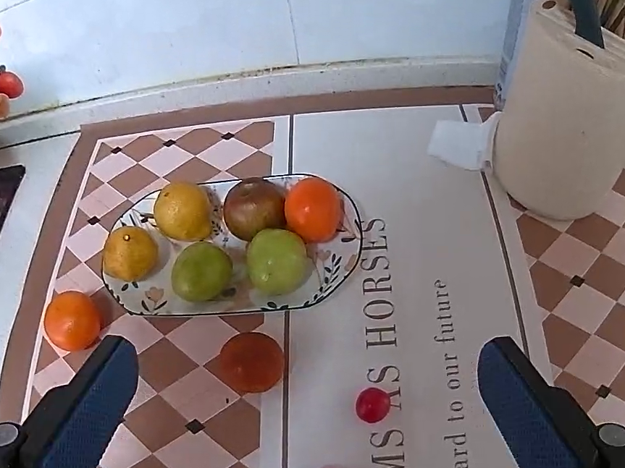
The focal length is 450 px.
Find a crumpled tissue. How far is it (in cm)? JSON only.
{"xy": [458, 145], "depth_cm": 49.7}
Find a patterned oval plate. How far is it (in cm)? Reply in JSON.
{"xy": [346, 265], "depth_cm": 41.3}
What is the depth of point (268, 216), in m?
0.418
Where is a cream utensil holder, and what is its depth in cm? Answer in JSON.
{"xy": [577, 124], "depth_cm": 33.7}
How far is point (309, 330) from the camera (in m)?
0.405
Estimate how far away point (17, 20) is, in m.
0.459
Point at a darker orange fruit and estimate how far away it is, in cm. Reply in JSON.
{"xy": [250, 362], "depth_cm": 34.3}
